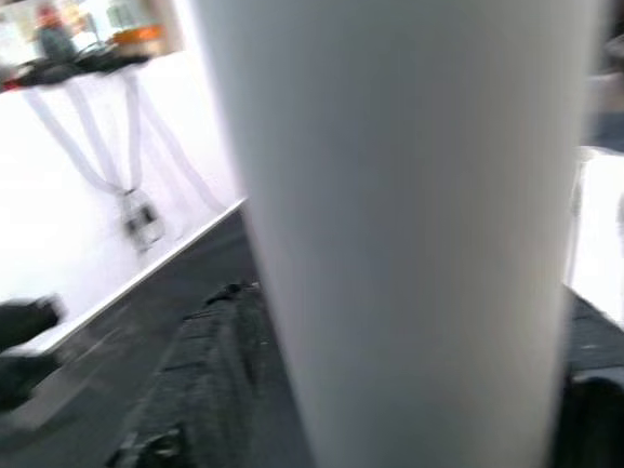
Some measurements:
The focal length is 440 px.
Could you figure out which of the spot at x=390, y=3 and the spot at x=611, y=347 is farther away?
spot at x=611, y=347
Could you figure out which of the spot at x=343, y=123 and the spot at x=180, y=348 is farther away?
spot at x=180, y=348
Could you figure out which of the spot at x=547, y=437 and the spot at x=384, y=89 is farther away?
spot at x=547, y=437
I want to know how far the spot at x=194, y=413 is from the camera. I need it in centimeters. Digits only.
6.2
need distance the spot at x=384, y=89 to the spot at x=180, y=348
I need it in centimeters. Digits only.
5.7
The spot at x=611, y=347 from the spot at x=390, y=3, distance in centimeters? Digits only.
5.8
